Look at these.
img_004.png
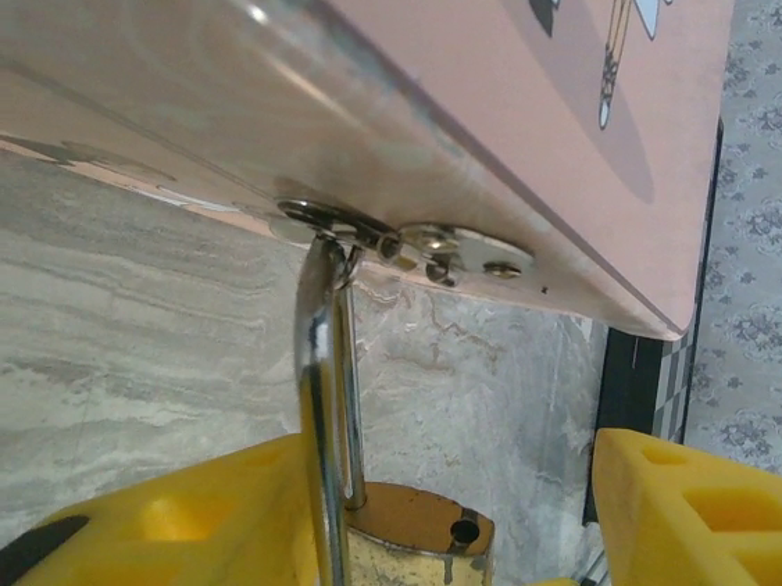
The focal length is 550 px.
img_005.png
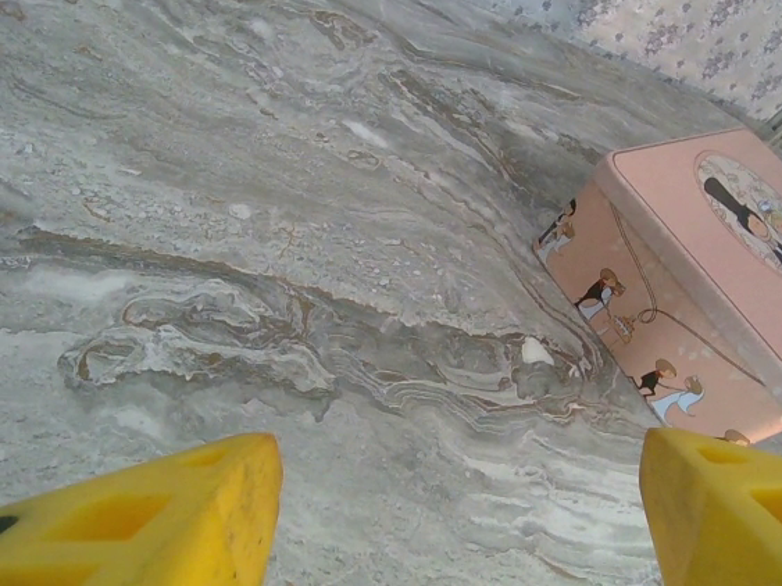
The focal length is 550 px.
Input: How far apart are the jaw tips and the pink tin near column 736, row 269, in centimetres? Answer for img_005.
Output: 26.0 centimeters
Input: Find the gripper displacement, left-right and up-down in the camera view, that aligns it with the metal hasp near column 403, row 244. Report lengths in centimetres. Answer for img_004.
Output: 0.7 centimeters to the left / 3.9 centimeters up
